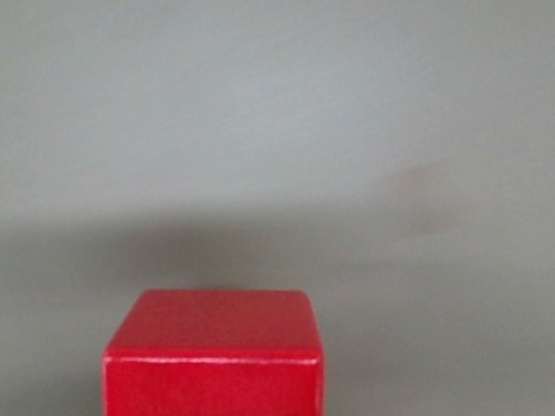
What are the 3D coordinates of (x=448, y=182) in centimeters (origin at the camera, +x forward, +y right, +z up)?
(24.7, 7.0, 1.0)

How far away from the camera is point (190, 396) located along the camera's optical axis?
0.437 ft

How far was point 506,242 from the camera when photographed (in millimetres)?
251

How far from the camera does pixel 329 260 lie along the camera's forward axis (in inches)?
9.57

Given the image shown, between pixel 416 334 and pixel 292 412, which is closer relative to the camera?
pixel 292 412

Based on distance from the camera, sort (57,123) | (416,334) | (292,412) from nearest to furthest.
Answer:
(292,412)
(57,123)
(416,334)

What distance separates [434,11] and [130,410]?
19.2 cm

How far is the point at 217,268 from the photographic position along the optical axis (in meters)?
0.238

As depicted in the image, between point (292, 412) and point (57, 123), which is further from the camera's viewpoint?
point (57, 123)

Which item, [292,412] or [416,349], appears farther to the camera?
[416,349]

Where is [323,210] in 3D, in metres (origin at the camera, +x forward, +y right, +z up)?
(0.241, 0.018, -0.001)

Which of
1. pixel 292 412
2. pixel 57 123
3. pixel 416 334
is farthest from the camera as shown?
pixel 416 334

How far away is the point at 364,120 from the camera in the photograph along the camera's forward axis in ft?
0.791

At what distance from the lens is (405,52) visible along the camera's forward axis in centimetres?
24.1

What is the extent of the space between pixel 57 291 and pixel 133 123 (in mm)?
73

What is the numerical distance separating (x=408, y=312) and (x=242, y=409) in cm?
13.0

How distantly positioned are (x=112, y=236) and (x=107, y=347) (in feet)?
0.341

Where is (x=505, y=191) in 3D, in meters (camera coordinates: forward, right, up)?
(0.250, 0.094, 0.006)

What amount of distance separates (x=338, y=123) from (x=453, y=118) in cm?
4.7

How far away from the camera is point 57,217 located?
0.230 meters

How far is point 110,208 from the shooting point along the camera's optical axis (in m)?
0.232

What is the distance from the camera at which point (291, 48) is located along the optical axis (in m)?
0.236

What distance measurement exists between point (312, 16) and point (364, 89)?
35mm
